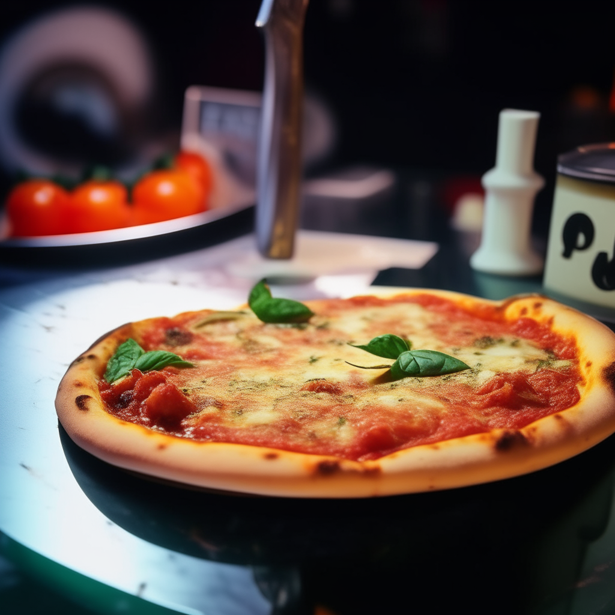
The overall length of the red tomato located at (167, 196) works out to 2.4 inches.
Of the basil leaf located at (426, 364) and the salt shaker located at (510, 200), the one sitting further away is the salt shaker.
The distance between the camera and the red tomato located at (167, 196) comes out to 39.8 inches.
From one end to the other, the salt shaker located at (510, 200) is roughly 4.5 inches.
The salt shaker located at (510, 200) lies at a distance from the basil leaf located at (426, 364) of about 10.8 inches.
